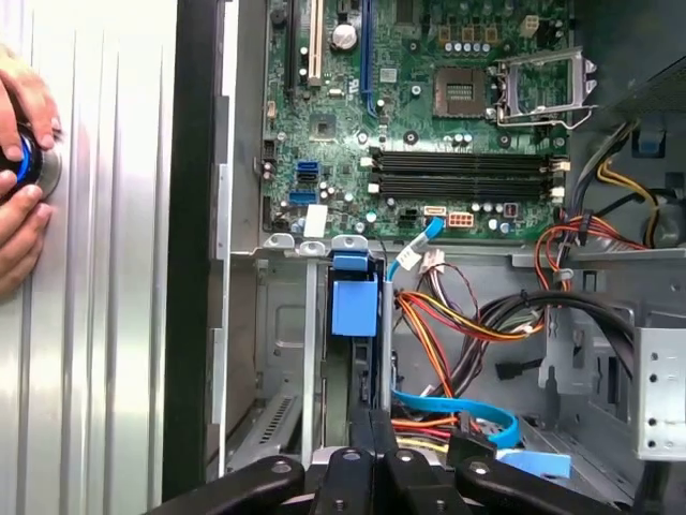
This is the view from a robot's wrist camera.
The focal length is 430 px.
1. Find the depth of the spot at pixel (406, 328).
Options: 73.8 centimeters | 35.5 centimeters
35.5 centimeters
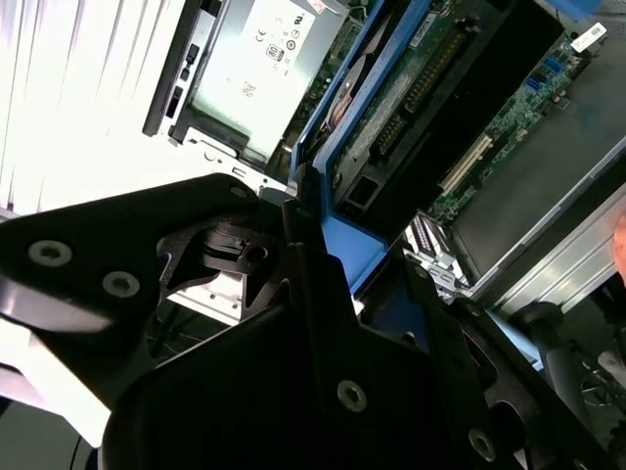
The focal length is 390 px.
2. Find the depth of the spot at pixel (581, 168).
Options: 55.8 centimeters | 33.3 centimeters
33.3 centimeters
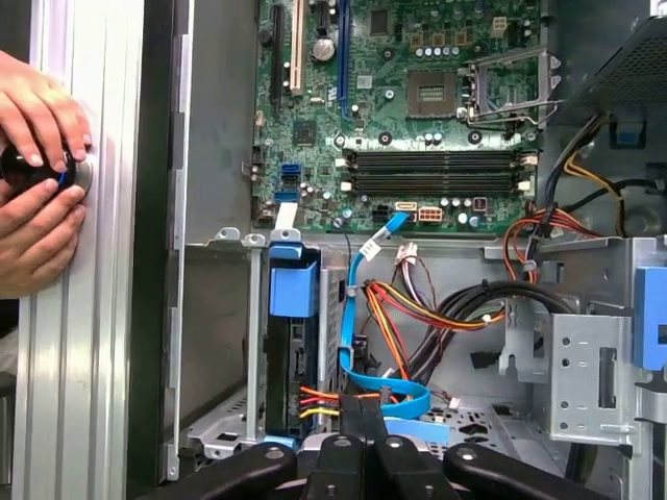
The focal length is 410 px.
3. Find the depth of the spot at pixel (405, 324).
Options: 5.0 centimeters | 36.0 centimeters | 9.6 centimeters | 18.6 centimeters
36.0 centimeters
